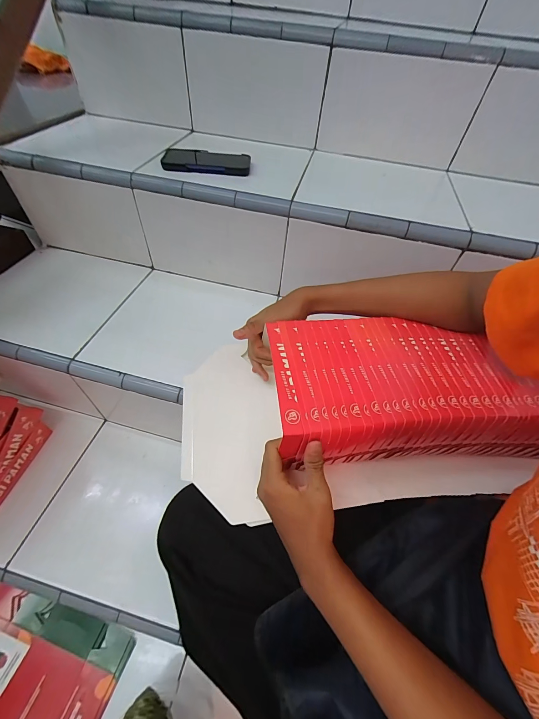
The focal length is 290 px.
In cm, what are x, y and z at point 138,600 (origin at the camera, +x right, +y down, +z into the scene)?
(-20.6, 37.7, 45.0)

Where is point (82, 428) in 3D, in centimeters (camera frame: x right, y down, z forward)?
(-40.1, 14.7, 61.6)

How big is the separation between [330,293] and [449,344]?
186mm

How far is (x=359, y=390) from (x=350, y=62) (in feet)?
2.023

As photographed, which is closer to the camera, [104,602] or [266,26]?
[104,602]

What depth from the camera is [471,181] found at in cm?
63.4

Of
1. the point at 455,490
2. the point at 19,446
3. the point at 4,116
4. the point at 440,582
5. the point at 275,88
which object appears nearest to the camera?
the point at 440,582

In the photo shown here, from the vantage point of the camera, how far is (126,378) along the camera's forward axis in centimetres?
48.5

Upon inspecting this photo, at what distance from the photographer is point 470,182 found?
2.084 feet

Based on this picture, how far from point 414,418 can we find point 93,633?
2.360 feet

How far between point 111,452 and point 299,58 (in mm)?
878

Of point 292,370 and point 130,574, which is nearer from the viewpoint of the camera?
point 292,370

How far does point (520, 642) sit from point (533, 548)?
86 millimetres

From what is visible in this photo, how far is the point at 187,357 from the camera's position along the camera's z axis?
514mm

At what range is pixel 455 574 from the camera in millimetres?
334

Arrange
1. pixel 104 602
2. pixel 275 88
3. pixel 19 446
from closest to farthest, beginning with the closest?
pixel 104 602 → pixel 19 446 → pixel 275 88

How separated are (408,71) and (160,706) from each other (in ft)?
3.672

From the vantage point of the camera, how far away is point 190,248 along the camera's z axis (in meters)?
0.591

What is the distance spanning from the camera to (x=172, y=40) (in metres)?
0.581

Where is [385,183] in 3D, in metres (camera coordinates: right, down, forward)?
(0.244, -0.370, 0.604)

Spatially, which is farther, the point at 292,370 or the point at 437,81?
the point at 437,81

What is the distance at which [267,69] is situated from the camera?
61.7 cm

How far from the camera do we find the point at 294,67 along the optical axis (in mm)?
598
